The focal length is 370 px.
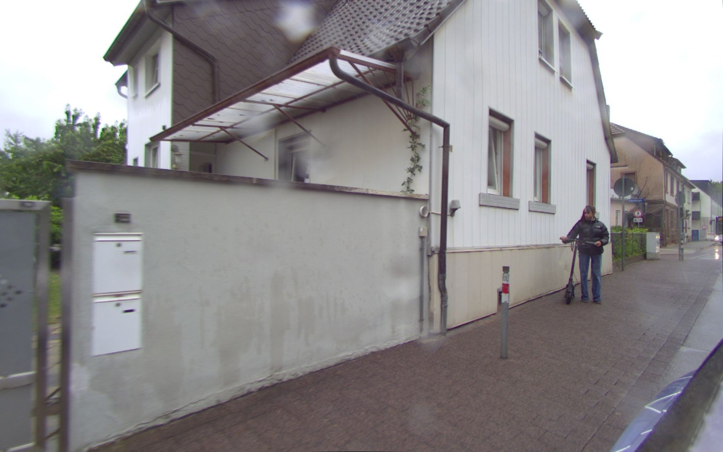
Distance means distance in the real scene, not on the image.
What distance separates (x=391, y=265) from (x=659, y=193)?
3671 centimetres

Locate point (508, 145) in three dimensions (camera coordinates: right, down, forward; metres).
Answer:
(2.58, -1.26, 6.37)

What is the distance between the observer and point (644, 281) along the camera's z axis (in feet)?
30.7

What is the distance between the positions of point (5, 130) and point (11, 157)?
7.82m

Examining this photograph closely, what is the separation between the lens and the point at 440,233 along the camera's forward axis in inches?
186

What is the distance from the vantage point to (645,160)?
31870 mm

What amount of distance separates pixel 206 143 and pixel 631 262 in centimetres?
1430

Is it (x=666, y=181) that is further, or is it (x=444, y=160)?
(x=666, y=181)

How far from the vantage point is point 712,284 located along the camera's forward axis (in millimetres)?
9031

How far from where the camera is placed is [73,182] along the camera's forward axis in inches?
736

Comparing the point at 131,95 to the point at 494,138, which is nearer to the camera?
the point at 131,95

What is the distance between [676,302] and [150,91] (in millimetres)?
8778

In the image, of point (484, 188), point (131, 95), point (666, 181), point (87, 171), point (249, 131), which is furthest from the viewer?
point (666, 181)

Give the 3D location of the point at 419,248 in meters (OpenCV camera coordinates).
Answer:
(0.75, 0.31, 4.51)

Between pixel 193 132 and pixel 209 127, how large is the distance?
0.51m

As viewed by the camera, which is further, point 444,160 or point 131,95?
point 444,160

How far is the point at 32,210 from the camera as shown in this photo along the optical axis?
238 centimetres

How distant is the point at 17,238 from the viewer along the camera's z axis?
2.34 meters

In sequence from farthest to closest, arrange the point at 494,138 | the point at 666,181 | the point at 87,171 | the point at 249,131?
1. the point at 666,181
2. the point at 87,171
3. the point at 249,131
4. the point at 494,138

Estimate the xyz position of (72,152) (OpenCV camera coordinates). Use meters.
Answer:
(-14.61, -3.44, 19.25)

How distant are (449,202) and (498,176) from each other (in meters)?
2.05

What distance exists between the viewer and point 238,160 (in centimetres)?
808

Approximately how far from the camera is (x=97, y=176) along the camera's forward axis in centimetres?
1972
